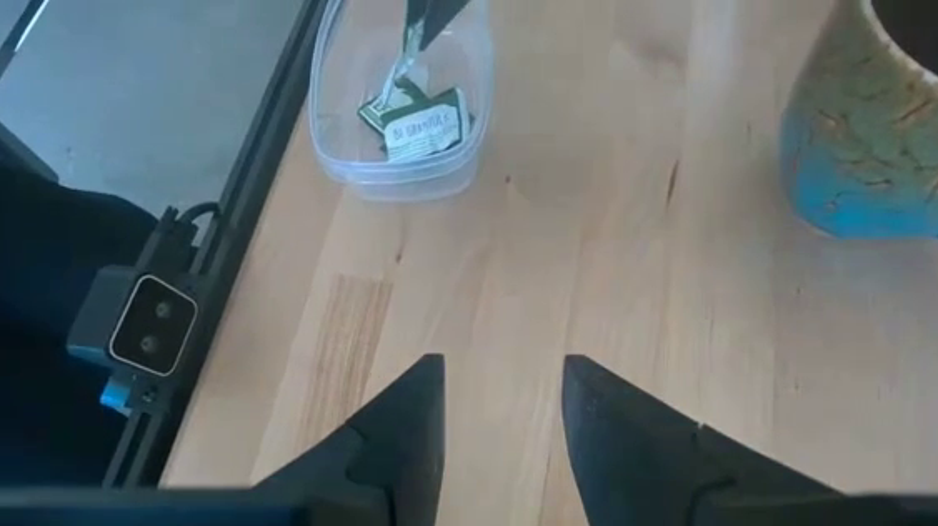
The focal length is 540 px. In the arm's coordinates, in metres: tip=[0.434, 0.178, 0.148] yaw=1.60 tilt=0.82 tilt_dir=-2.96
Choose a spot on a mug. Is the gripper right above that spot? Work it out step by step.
Mug: at (880, 140)
Going straight down, the gripper lands at: (528, 486)
Gap right in the picture ≈ 0.135 m
Gap up in the picture ≈ 0.103 m
Picture right, in the arm's axes = (cos(yaw), sin(yaw)) = (cos(1.60), sin(1.60)) = (-0.029, 1.000)
Picture up, in the arm's axes = (-sin(yaw), cos(yaw)) = (-1.000, -0.029)
Move = gap right × picture right + gap up × picture up = 0.135 × (-0.029, 1.000) + 0.103 × (-1.000, -0.029) = (-0.107, 0.132) m
Goal = tip + move = (0.434, 0.178) + (-0.107, 0.132) = (0.327, 0.310) m
Length of the move = √((-0.107)² + 0.132²) = 0.170 m
Lined up (within 0.02 m)? 0.170 ≥ 0.02, so no
